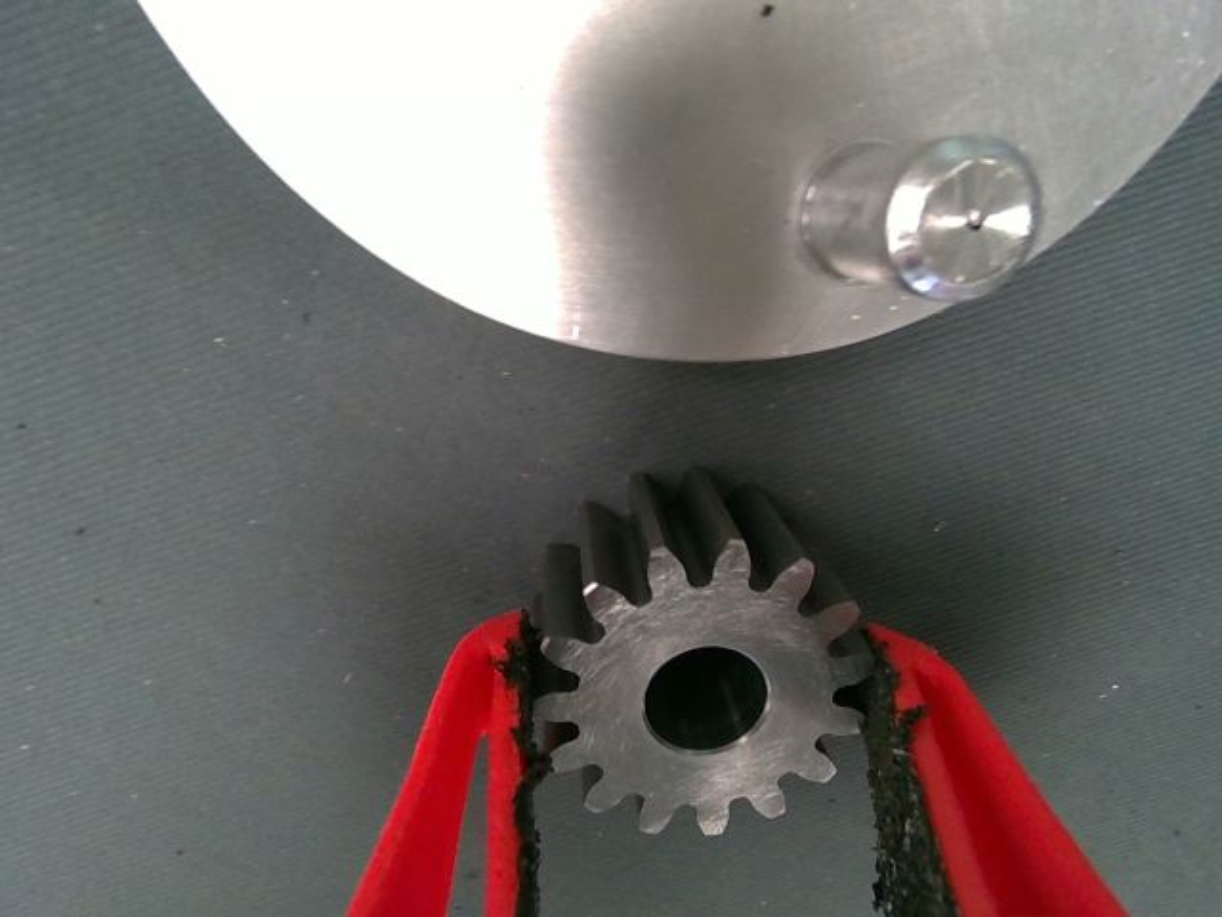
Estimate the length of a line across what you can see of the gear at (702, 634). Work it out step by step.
Real size ≈ 4.6 cm
Edge pixels: (702, 472), (702, 830)
Size in the image = 830 − 472 = 358 px
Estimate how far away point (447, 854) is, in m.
0.067
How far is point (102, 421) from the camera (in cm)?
9.6
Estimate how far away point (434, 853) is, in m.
0.065
